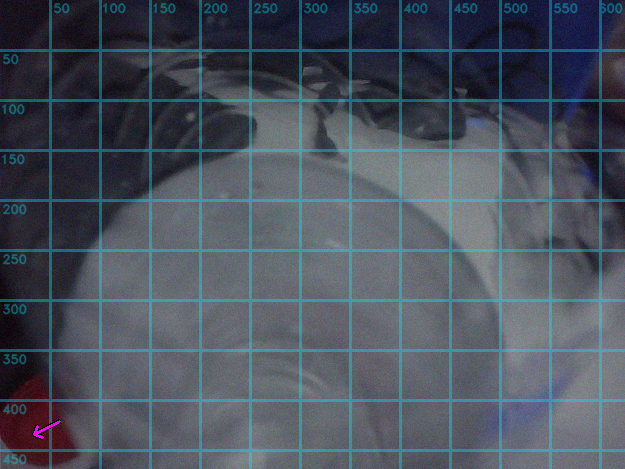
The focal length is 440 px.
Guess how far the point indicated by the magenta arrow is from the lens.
14.9cm.
